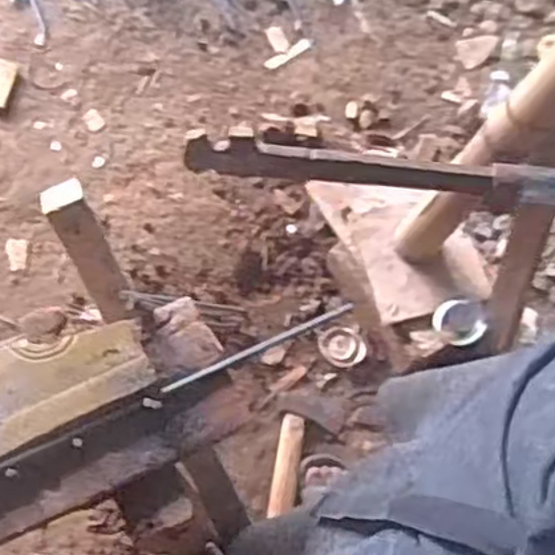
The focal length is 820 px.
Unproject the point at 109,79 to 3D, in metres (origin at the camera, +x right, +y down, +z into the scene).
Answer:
(-0.335, -0.390, 1.616)

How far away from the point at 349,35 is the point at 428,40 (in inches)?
6.66

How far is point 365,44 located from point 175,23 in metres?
0.404

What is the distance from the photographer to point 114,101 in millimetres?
1603

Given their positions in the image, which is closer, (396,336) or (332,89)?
(396,336)

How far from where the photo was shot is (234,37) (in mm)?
1730

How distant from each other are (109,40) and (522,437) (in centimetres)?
140.0

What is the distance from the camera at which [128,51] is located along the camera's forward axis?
1656mm

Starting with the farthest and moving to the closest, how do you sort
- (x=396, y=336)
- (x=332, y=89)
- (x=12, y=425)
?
1. (x=332, y=89)
2. (x=396, y=336)
3. (x=12, y=425)

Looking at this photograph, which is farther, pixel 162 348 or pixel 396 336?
pixel 396 336

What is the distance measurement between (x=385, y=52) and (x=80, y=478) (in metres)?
1.409

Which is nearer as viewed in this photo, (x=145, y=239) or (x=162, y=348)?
(x=162, y=348)

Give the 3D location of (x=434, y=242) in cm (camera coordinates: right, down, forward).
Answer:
(26.7, -5.7, 149.2)

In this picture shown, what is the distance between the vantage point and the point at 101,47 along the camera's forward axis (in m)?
1.640

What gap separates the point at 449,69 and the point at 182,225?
687 millimetres

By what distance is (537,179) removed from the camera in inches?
25.03

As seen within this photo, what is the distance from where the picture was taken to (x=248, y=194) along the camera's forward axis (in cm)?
158.9

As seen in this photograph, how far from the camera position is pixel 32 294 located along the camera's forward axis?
1399 millimetres

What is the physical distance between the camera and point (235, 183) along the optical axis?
5.204 ft

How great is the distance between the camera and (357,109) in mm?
1733

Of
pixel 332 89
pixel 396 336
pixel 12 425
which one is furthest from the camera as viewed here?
pixel 332 89

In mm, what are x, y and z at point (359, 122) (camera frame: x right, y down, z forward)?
(156, -308, 1725)

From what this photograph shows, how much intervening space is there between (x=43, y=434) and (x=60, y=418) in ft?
0.058
